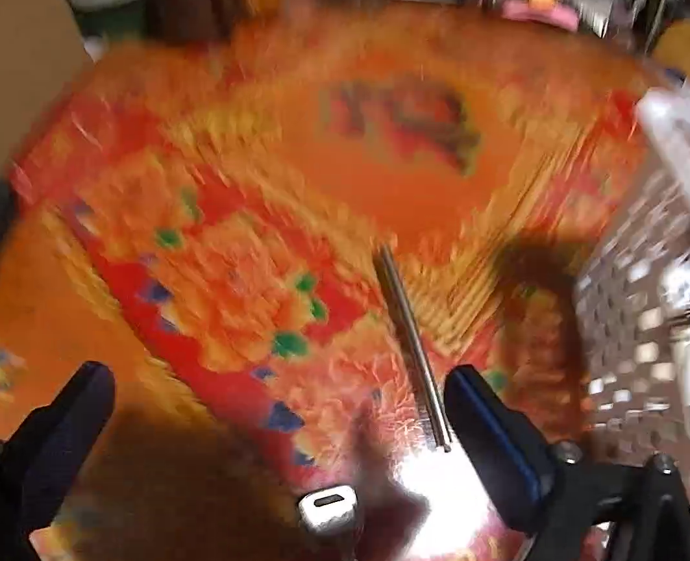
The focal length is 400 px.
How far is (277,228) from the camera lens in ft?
0.787

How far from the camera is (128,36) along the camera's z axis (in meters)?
0.380

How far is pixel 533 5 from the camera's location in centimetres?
41.2

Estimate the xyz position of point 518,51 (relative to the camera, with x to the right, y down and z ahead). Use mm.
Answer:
(215, -256, 380)

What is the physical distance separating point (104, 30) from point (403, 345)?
51.2cm

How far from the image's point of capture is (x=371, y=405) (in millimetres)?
191

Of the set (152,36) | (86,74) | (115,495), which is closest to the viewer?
(115,495)

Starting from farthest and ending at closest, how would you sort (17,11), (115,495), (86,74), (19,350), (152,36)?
(152,36), (86,74), (17,11), (19,350), (115,495)

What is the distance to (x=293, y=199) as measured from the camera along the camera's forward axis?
25.2 centimetres

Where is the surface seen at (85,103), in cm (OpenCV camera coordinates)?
(-25.4, -17.6, 30.8)

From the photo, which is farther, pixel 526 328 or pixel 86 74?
pixel 86 74

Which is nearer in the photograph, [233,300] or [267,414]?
[267,414]

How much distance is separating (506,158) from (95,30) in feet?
1.666

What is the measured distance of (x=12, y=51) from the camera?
21.8 centimetres

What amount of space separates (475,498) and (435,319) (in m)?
0.098

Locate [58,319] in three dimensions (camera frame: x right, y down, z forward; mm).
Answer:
(-174, 28, 198)

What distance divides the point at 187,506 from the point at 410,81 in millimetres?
360

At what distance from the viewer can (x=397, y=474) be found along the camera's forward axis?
0.174 meters

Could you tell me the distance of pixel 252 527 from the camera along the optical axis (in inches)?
6.17

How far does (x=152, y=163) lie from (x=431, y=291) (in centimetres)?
21.8

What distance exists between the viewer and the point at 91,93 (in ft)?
1.038

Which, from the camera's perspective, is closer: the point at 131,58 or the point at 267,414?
the point at 267,414

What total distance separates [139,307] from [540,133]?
337 mm
